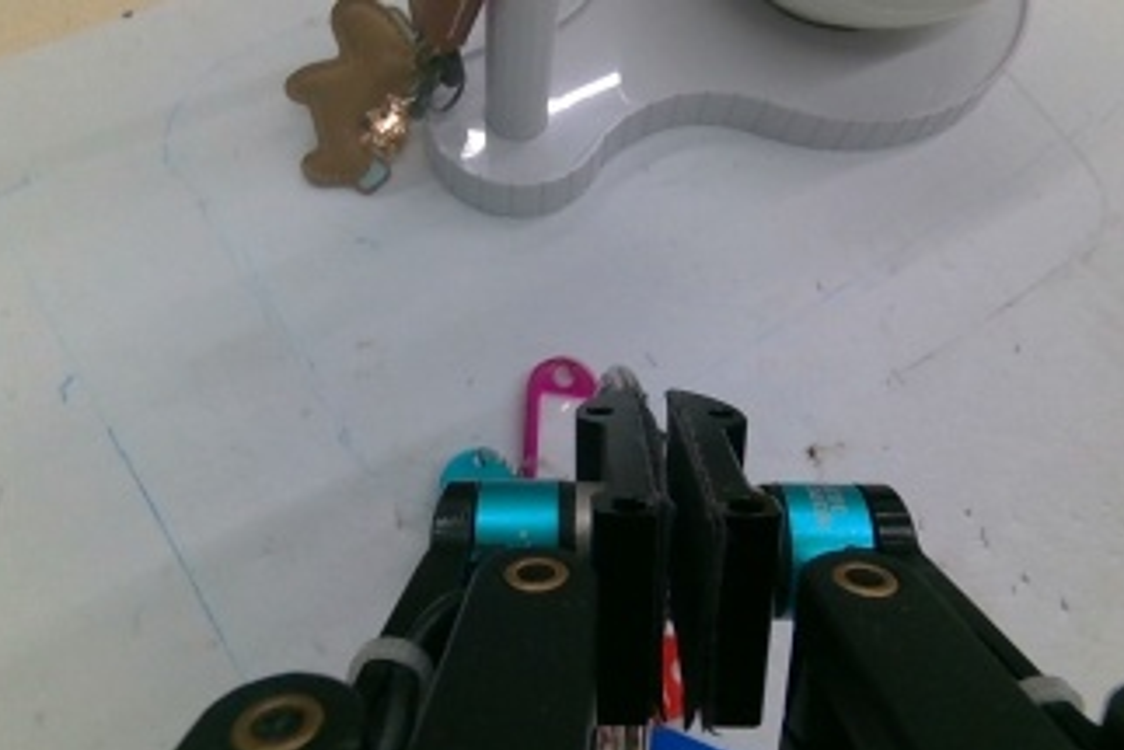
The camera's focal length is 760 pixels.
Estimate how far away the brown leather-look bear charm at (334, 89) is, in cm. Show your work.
Real size: about 3.4 cm
Opposite edges: (292, 76), (398, 110)
Size in pixels = sqrt((398 - 292)^2 + (110 - 76)^2) = 111 px
Distance = focal length * real size / size in pixels = 760 * 3.4 / 111 = 23.3 cm
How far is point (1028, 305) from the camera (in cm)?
26.1
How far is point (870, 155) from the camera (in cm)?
27.2
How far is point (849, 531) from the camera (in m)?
0.083
